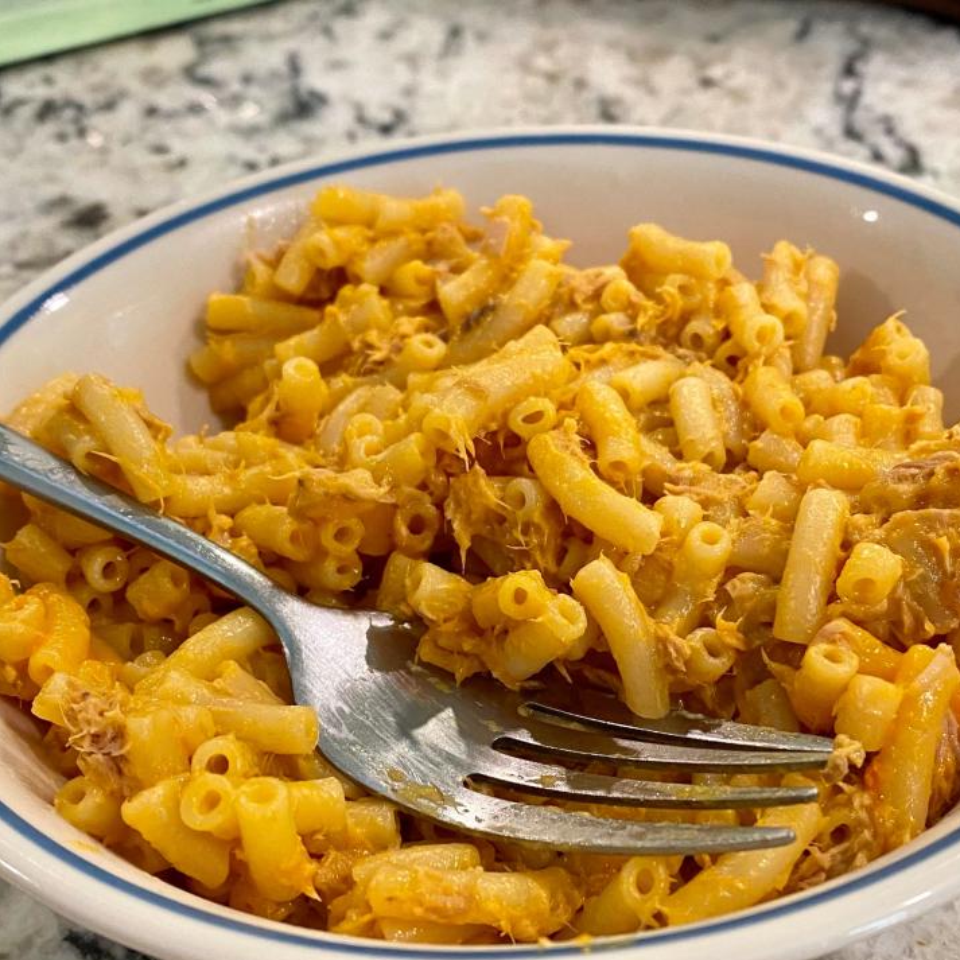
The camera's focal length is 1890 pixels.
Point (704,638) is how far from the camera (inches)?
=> 9 inches
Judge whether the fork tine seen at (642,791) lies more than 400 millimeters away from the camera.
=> nope
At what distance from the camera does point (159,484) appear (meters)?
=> 0.25 meters
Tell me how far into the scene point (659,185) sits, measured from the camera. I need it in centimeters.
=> 30 centimeters
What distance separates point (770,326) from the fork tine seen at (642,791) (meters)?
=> 0.08 meters
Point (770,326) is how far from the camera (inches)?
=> 11 inches
